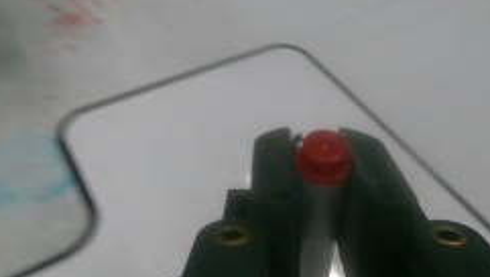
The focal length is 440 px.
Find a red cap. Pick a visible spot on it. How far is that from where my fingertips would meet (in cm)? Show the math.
Where the fingertips would meet: at (312, 180), depth ≈ 11.2 cm
Red cap: at (324, 151), depth ≈ 8.8 cm
Ahead = object depth - fingertip depth = 8.8 - 11.2 = -2.4 cm
Right of the fingertips ≈ 0.0 cm
Down from the fingertips ≈ -0.7 cm
Straight-line distance = √(ahead² + right² + down²) = √((-2.4)² + 0.0² + (-0.7)²) = 2.5 cm
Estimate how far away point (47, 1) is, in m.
0.31
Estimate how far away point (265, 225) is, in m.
0.08
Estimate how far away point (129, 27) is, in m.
0.30
